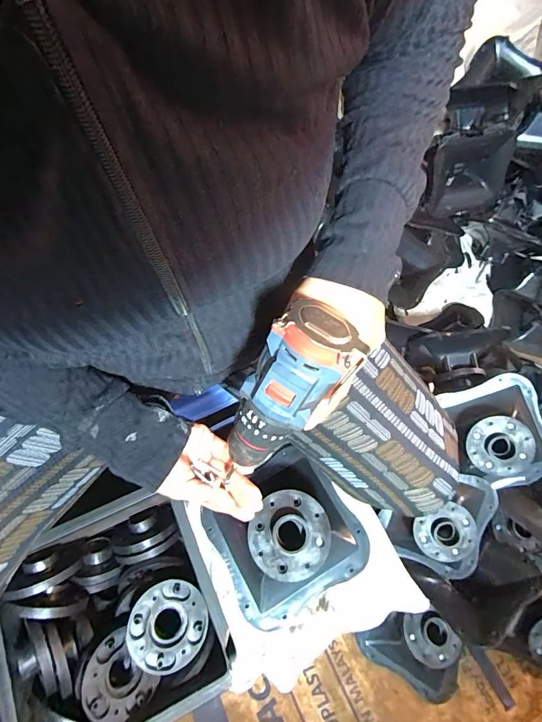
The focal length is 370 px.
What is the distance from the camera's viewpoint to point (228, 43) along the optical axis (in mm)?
151

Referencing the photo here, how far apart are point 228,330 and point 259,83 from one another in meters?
0.184

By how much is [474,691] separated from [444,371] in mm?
564

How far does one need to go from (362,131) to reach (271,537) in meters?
0.418

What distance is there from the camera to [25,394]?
319 millimetres

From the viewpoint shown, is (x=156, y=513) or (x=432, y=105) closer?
(x=432, y=105)

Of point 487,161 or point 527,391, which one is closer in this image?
point 527,391

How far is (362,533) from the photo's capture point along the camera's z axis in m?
0.505

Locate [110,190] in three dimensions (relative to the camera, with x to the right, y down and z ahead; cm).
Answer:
(-7.2, -7.6, 16.7)

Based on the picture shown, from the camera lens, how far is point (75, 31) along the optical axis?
131 millimetres

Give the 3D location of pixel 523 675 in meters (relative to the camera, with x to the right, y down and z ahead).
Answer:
(0.447, 0.558, 0.663)

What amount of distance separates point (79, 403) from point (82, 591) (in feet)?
1.083

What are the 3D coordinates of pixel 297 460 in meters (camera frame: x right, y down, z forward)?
(0.037, 0.143, 0.537)

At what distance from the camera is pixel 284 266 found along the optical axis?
11.98 inches

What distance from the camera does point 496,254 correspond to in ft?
3.106

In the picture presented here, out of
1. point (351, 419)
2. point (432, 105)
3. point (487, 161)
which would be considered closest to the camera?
point (432, 105)

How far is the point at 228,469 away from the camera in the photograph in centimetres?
37.9

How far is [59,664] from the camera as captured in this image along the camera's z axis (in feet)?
1.403

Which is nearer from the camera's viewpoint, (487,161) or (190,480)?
(190,480)

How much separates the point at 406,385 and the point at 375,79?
314mm

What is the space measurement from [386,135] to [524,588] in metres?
0.716

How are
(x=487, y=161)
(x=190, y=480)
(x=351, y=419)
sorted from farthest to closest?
(x=487, y=161) → (x=351, y=419) → (x=190, y=480)

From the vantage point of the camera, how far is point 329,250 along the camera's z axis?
281mm
